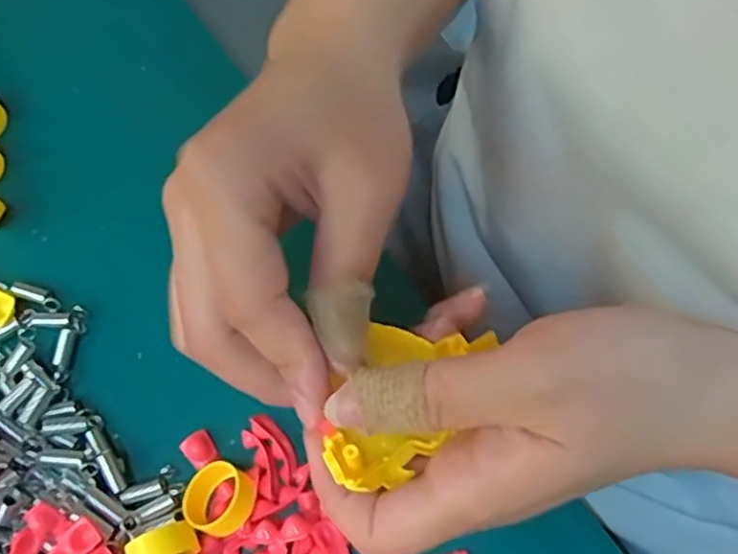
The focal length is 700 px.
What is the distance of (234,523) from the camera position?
0.821 feet

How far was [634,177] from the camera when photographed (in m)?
0.243

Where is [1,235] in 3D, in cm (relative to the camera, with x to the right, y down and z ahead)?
(-16.5, -1.8, 31.1)

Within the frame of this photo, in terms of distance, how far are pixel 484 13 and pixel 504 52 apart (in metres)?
0.024

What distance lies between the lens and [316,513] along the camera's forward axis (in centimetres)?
26.3

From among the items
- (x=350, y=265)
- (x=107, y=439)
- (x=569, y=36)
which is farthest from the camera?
(x=107, y=439)

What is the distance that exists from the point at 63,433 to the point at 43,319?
0.052m

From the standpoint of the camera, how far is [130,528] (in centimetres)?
25.8

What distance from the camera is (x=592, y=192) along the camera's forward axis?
0.267 meters

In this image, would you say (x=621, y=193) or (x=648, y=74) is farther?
(x=621, y=193)

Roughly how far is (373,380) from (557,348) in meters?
0.052

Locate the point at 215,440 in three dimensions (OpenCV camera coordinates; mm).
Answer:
(-62, 66, 279)

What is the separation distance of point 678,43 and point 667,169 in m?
0.038

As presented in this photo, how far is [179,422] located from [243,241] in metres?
0.112

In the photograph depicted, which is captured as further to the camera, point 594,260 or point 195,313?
point 594,260

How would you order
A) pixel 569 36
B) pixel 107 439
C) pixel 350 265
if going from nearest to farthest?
pixel 350 265 → pixel 569 36 → pixel 107 439

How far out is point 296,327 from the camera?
205mm

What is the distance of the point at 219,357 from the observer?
216 mm

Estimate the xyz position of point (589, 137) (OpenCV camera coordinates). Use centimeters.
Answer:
(7.9, -5.0, 25.7)

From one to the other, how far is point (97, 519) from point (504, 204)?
22.2cm

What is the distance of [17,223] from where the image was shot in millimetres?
314

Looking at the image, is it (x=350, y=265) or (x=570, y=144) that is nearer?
(x=350, y=265)

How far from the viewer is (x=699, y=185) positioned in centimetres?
21.6
